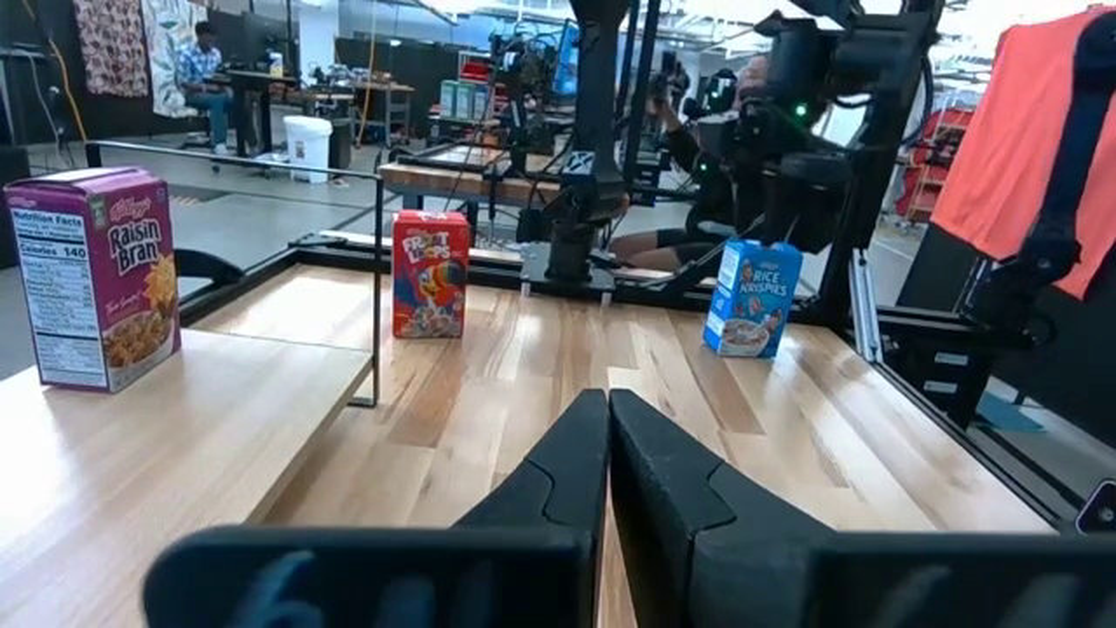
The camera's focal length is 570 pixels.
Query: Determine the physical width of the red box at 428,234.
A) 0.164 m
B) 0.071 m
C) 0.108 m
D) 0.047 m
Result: B
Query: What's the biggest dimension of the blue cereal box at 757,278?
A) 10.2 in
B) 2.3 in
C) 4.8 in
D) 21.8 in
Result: C
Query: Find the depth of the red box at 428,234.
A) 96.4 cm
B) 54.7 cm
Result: B
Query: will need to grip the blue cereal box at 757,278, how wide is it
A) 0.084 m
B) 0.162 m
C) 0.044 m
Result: A
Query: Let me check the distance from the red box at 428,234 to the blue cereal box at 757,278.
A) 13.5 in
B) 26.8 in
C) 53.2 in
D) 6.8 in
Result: A
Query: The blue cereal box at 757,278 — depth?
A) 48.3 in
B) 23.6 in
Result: B
